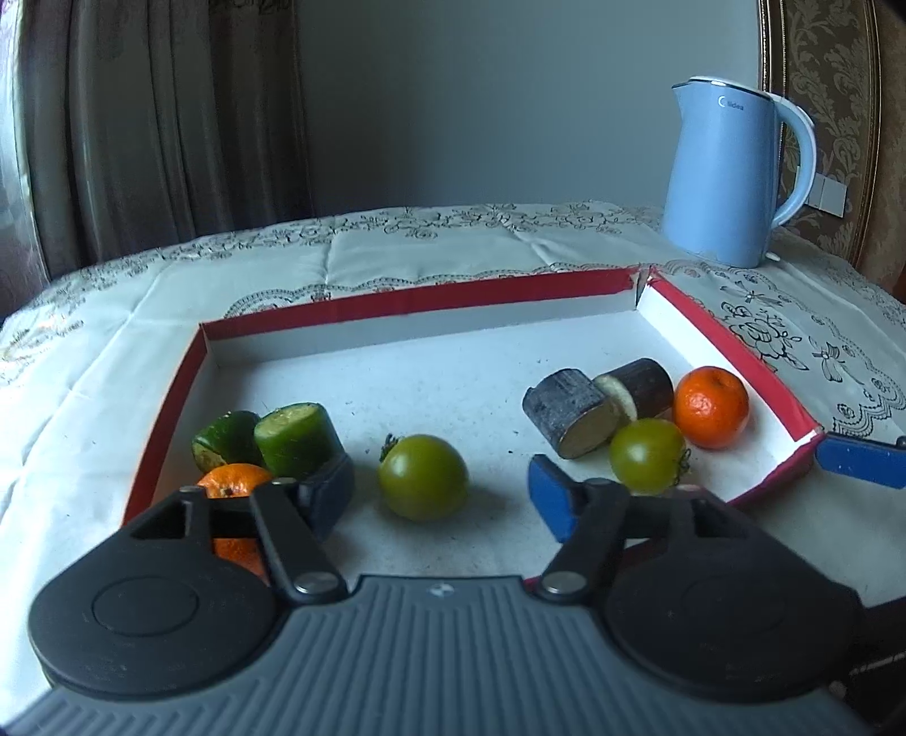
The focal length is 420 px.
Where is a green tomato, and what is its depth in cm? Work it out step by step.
Location: (423, 477)
Edges: (378, 479), (468, 476)
Size in pixels = √((468 - 378)² + (479 - 476)²) = 90 px
Physical size ≈ 3.3 cm
Distance from the camera = focal length × physical size / size in pixels = 420 × 3.3 / 90 = 15.4 cm
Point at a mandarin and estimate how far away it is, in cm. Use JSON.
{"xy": [711, 406], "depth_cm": 17.7}
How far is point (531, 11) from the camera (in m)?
0.790
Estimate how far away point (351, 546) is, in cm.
15.5
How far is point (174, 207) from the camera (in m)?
0.700
